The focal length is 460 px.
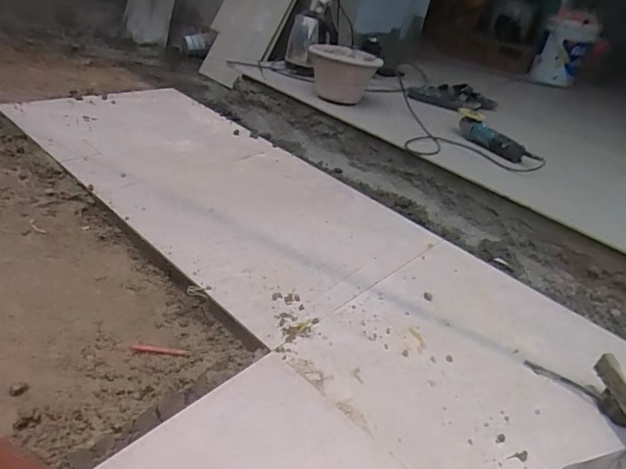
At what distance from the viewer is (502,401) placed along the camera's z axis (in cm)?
75.7

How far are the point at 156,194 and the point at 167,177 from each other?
0.066 metres

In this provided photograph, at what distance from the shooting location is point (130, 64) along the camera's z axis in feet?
6.219

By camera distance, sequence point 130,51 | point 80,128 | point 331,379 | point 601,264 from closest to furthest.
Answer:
point 331,379 < point 601,264 < point 80,128 < point 130,51

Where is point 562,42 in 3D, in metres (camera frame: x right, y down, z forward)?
(1.311, -1.007, 2.437)

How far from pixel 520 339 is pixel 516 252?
15.98 inches

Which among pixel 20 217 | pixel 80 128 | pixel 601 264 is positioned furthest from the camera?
pixel 80 128

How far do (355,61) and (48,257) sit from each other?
1109 millimetres

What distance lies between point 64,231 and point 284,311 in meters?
0.526

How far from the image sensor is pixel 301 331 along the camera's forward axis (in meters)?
0.816

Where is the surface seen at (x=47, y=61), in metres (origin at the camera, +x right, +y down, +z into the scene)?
(-0.957, -0.624, 1.669)

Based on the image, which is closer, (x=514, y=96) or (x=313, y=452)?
(x=313, y=452)

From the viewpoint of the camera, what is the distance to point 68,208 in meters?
1.041

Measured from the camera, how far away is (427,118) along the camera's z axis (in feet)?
5.476

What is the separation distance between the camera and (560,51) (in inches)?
94.91

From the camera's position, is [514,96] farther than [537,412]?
Yes

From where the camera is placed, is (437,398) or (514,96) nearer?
(437,398)

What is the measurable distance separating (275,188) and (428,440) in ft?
2.456

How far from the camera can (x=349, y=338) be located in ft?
2.723

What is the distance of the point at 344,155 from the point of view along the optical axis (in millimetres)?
1514

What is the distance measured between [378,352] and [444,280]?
282 mm

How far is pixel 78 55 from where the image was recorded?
1799 millimetres

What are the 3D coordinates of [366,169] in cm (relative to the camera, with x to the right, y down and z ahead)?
(17.1, -21.0, 148.9)
